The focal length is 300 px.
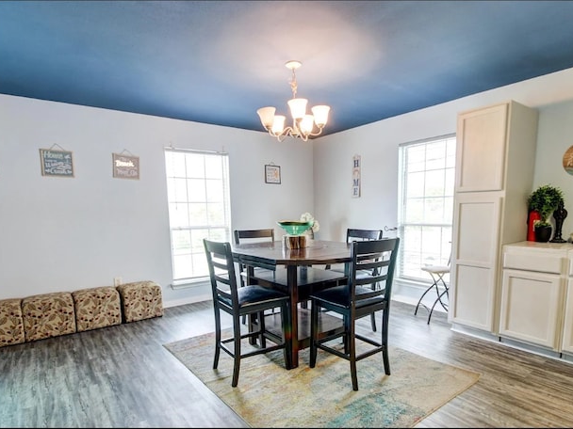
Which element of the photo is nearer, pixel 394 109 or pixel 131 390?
pixel 131 390

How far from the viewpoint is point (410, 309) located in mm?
3428

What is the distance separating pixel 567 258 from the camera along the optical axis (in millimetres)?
2187

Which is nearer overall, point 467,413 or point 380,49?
point 467,413

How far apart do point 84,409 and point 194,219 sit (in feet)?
7.79

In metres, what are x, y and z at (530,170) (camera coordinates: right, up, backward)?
(2.18, 0.39, -2.67)

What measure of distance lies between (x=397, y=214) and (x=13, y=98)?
3.73m

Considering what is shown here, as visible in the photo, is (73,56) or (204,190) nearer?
(73,56)

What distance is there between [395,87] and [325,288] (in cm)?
194

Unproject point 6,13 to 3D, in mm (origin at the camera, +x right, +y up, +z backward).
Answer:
(-1433, 1029, -1559)

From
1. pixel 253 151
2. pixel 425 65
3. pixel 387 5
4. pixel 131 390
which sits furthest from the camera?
pixel 253 151

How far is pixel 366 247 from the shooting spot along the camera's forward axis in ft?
6.10

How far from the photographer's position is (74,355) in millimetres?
2456

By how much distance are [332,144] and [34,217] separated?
142 inches

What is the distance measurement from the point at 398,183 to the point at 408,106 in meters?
0.90

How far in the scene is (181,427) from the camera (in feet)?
5.11

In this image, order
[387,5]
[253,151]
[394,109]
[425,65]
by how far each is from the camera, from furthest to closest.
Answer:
[253,151] → [394,109] → [425,65] → [387,5]

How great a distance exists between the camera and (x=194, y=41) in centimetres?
194

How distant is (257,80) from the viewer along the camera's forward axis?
2546 millimetres

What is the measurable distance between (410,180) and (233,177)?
2277 millimetres

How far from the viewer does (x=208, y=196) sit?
13.0ft

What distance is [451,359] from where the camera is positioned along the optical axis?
7.59 ft

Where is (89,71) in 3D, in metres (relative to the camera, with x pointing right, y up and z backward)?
(-1.48, 1.08, -2.28)
